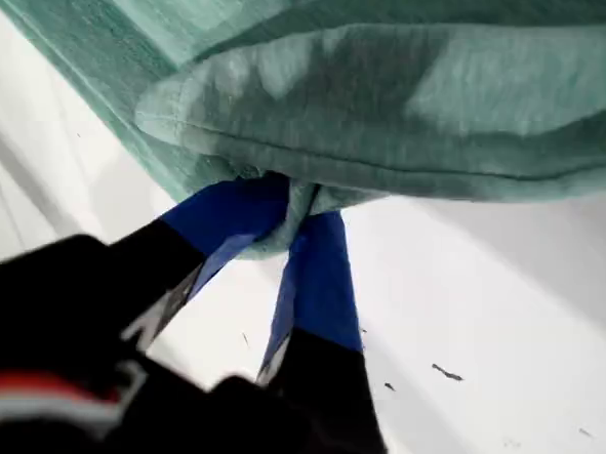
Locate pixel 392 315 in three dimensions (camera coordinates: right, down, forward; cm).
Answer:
(2.9, 2.9, 16.5)

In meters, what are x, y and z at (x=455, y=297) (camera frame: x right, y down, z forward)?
(0.044, 0.020, 0.145)

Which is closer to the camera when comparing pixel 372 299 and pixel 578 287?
pixel 578 287

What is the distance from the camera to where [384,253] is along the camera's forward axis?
0.501 feet

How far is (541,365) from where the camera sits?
0.462ft

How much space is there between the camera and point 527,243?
0.124 metres

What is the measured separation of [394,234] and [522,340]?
0.147 ft

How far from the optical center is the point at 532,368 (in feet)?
0.470

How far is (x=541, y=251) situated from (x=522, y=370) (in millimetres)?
42

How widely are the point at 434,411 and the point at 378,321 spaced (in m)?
0.040

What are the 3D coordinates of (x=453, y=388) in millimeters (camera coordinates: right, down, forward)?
(49, 53, 167)

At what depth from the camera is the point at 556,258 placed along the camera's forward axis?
121 mm

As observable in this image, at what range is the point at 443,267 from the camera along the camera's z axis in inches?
5.57

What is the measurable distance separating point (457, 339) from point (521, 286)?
31 mm

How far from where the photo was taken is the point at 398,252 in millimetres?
149

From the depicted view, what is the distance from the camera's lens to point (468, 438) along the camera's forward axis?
17.7 cm

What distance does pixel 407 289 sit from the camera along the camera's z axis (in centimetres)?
15.5

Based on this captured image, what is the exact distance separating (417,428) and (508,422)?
39 mm

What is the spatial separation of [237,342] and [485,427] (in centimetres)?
11.8

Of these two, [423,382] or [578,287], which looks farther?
[423,382]
